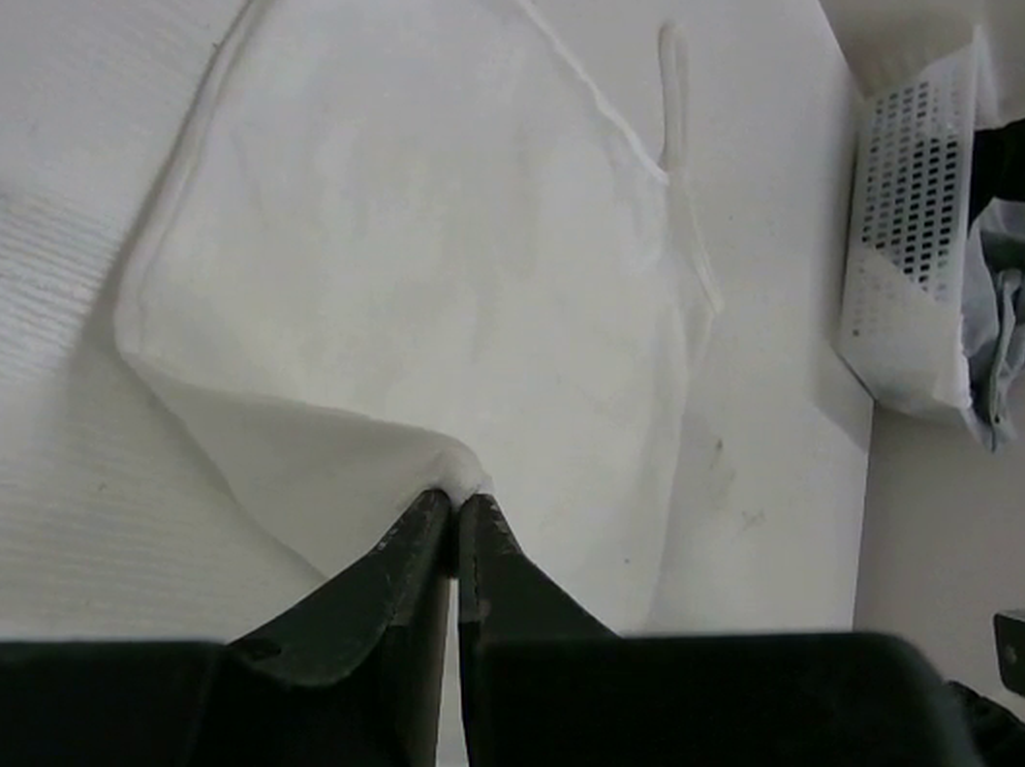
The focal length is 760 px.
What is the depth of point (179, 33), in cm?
22.5
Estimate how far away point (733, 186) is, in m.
0.527
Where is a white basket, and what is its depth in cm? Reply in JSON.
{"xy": [900, 337], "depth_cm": 65.6}
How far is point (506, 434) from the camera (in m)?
0.346
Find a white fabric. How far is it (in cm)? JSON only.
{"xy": [417, 270], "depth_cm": 30.1}
